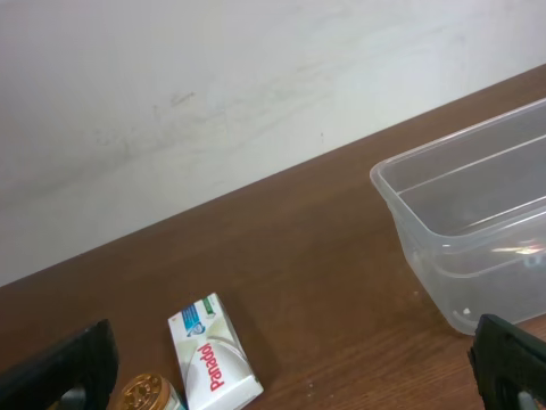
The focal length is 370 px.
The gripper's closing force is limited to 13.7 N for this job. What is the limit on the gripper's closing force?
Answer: 13.7 N
If you measured from the camera, would point column 138, row 249 or point column 337, row 206 be closer? Reply in plain English.
Answer: Should be point column 337, row 206.
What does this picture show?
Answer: A brown wood-look table against a pale wall holds a clear plastic container, a small white carton with red lettering and an item with a gold-coloured cap, with dark gripper fingers at the lower edges.
I need the actual distance from point column 337, row 206 to the white box at column 214, row 353, not the on-screen one. I need it in cm. Reply in plain English.
Answer: That's roughly 25 cm.
Tell me how far into the scene point column 403, row 229 sits, measured from the camera. I need it in cm. Reply in plain English.
Answer: That's 27 cm.
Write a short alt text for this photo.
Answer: A robot gripper's view of a few items on a brown tabletop.
which one closer to camera, the white box at column 214, row 353 or point column 83, row 166? Reply in plain English.
Answer: Going with the white box at column 214, row 353.
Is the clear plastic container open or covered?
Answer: Open, with no lid
